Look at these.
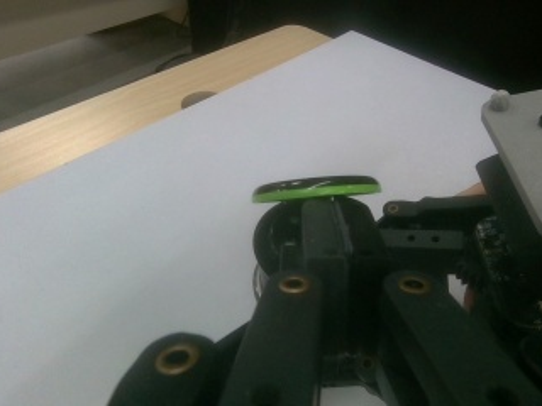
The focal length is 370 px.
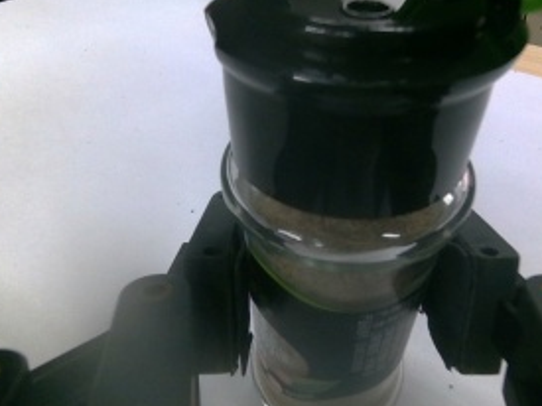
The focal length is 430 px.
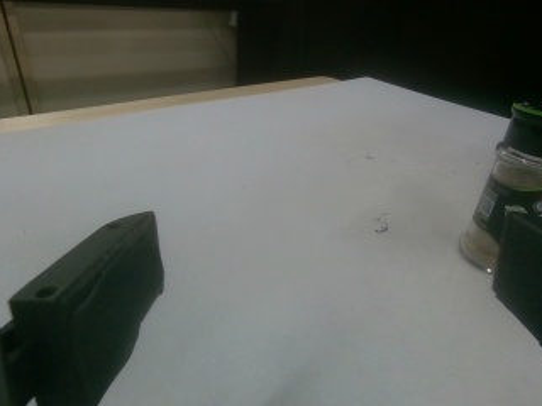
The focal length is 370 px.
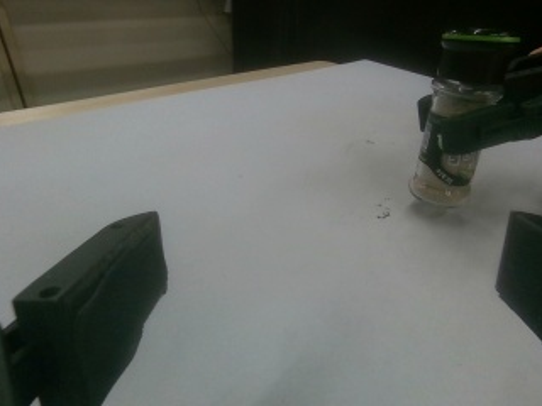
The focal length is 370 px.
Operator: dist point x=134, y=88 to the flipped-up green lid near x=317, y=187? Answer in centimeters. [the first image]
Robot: Estimated: 36.3 centimetres.
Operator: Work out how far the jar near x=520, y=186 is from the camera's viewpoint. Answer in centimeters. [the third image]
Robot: 21.1 centimetres from the camera.
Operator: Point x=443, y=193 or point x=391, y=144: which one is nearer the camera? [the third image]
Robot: Point x=443, y=193 is in front.
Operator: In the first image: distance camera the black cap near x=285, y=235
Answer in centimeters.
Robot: Maybe 10.8 centimetres.
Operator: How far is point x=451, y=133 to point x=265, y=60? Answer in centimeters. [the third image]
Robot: My estimate is 110.6 centimetres.
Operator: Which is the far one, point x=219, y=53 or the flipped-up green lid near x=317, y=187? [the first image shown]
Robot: Point x=219, y=53, by depth.
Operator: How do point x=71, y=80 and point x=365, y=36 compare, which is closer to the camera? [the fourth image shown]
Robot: Point x=365, y=36 is the nearer one.
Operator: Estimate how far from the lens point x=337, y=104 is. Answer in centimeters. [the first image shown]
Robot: I'd say 37.4 centimetres.
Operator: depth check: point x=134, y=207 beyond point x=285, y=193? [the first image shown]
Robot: yes
